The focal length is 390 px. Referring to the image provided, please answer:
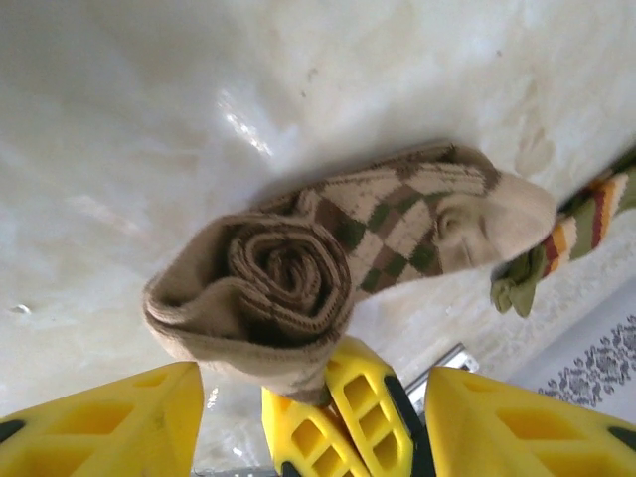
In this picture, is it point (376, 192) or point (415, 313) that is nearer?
point (376, 192)

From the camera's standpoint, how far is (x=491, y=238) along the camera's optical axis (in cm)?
16.9

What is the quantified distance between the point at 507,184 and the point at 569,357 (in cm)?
71.5

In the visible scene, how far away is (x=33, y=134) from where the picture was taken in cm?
8.5

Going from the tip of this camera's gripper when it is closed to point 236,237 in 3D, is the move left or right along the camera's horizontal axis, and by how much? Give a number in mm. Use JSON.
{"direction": "left", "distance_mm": 23}

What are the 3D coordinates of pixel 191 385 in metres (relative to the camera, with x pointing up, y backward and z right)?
(-0.032, -0.086, -0.027)

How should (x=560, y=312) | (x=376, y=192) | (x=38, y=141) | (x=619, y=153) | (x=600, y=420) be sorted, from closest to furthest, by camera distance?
1. (x=600, y=420)
2. (x=38, y=141)
3. (x=376, y=192)
4. (x=619, y=153)
5. (x=560, y=312)

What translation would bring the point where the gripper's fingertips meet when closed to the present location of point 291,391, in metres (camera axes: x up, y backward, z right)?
(-0.014, -0.032, -0.007)

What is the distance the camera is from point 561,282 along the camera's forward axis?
424mm

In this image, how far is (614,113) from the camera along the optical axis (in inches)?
8.81

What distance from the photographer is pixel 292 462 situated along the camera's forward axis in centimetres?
14.3

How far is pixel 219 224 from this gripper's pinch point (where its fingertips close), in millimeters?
52

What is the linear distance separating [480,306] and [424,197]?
8.56 inches

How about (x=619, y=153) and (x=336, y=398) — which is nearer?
(x=336, y=398)

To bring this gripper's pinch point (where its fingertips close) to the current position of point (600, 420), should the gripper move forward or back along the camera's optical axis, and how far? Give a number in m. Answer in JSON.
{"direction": "back", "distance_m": 0.028}

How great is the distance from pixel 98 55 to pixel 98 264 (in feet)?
0.20

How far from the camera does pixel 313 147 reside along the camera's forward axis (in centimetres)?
12.8

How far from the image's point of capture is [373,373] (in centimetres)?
14.9

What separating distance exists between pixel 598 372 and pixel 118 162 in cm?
82.9

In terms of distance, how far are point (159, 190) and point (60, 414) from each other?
0.06 m

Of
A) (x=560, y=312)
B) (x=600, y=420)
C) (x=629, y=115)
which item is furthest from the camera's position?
(x=560, y=312)

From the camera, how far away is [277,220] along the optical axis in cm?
12.1

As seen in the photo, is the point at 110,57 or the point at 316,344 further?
the point at 316,344

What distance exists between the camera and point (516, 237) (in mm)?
164

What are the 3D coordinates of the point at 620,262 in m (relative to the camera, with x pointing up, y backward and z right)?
(-0.029, -0.528, 0.422)

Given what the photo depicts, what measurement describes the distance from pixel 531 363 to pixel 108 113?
0.80m

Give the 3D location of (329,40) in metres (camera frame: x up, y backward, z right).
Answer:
(0.055, -0.106, 0.005)
